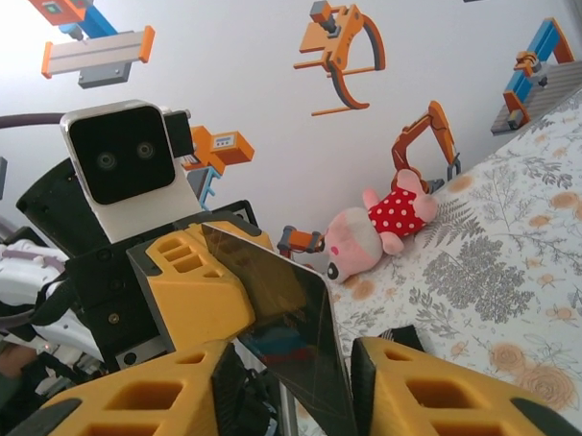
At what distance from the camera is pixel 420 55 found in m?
0.640

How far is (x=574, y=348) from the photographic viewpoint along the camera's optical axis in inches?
12.91

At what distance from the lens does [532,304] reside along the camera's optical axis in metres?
0.383

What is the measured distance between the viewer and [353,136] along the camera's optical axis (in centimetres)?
68.1

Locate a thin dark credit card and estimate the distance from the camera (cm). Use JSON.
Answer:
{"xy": [291, 326], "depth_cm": 9.8}

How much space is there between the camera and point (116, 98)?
2.025ft

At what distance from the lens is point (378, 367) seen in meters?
0.075

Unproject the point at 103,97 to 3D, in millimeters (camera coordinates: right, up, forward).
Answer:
(-306, 197, 614)

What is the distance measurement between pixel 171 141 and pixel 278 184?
50.8 cm

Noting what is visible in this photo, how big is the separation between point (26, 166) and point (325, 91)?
1.751 feet

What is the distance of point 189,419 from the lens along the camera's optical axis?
0.061 meters

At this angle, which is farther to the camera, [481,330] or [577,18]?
[577,18]

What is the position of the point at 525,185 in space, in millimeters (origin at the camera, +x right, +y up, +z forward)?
(324, 44, 518)

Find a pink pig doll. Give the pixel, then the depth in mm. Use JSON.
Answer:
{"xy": [382, 230], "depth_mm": 588}

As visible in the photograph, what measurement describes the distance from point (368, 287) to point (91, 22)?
1.920ft

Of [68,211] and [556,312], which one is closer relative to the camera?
[68,211]

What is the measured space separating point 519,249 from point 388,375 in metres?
0.452

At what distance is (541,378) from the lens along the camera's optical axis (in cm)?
32.7

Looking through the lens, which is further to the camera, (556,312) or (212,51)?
(212,51)
